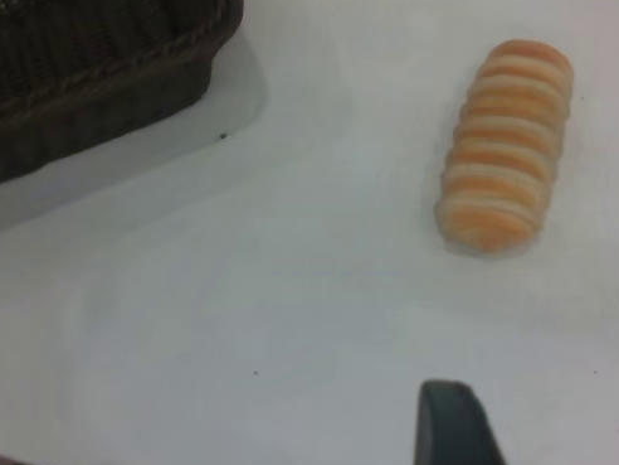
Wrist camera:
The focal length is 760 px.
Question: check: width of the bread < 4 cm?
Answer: No.

